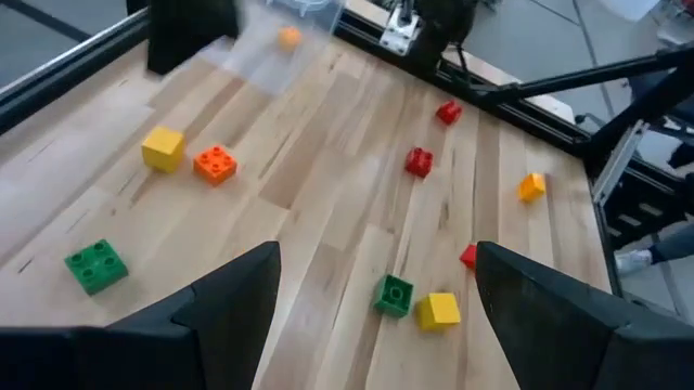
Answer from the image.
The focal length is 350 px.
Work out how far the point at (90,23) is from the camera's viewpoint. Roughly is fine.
1629 millimetres or so.
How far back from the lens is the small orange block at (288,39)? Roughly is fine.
Roughly 411 millimetres from the viewpoint.
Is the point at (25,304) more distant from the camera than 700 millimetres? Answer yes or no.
No
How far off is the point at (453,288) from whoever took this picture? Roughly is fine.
The depth is 402 millimetres.
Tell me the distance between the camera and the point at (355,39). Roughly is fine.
The camera is 619 millimetres from the point at (355,39).
